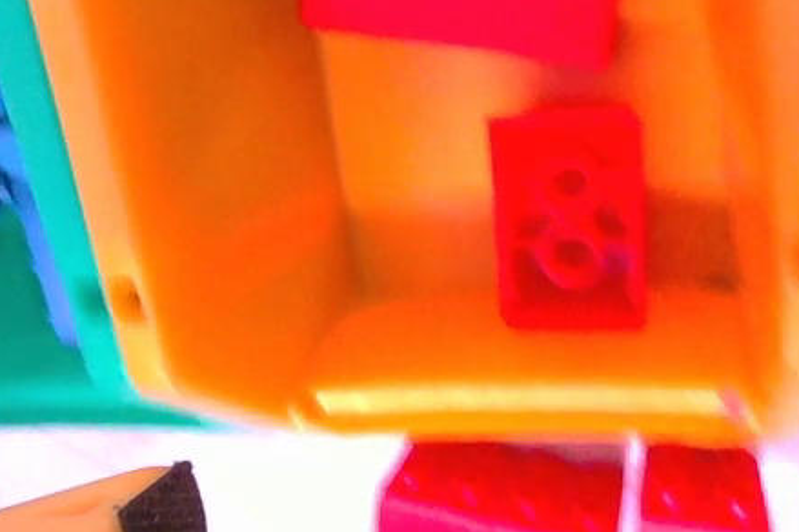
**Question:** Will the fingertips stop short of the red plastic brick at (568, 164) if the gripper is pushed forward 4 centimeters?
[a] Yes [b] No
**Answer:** [a]

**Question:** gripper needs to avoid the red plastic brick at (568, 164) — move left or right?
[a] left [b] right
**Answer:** [a]

